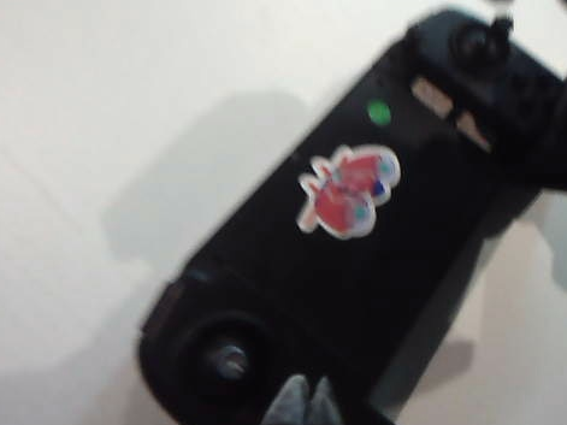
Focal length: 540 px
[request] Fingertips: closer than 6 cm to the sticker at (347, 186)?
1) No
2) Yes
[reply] 1
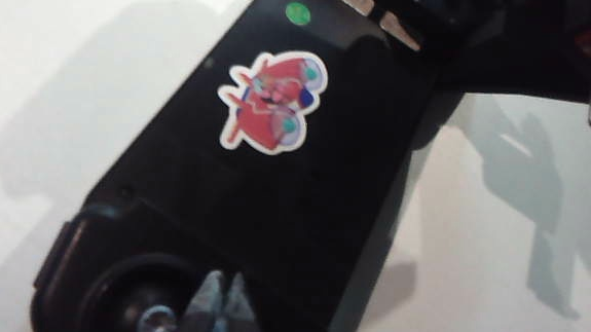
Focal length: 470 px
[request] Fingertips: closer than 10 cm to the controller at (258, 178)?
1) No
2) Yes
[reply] 2
